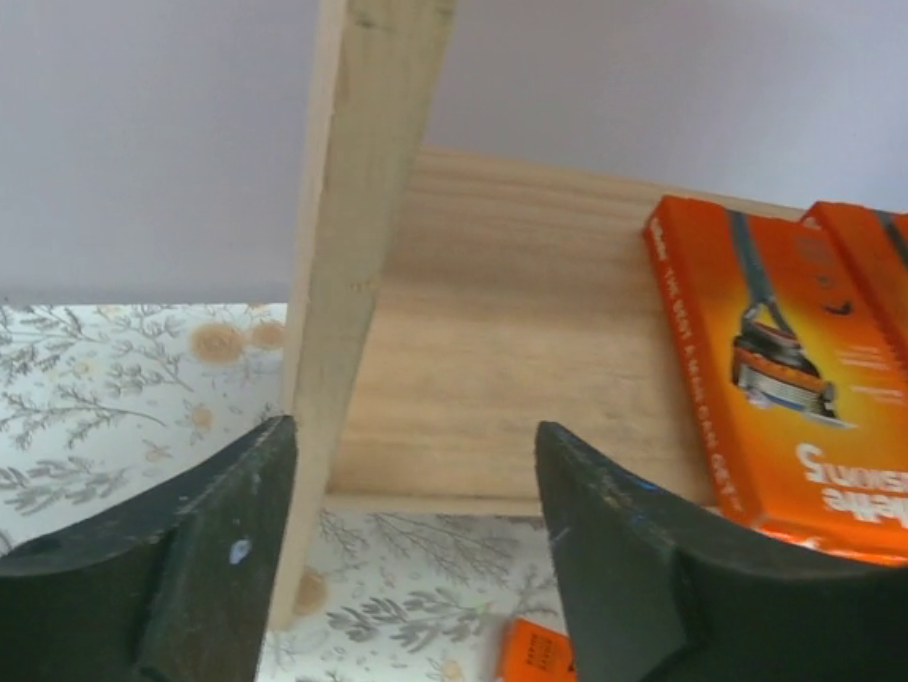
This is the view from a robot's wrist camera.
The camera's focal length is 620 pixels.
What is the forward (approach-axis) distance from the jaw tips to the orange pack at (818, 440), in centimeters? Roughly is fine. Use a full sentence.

The approach depth from the fingertips to the orange pack at (818, 440) is about 5 cm.

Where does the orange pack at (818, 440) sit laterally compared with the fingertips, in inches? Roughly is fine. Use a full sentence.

The left/right gap between the gripper fingers and the orange pack at (818, 440) measures 6 in right.

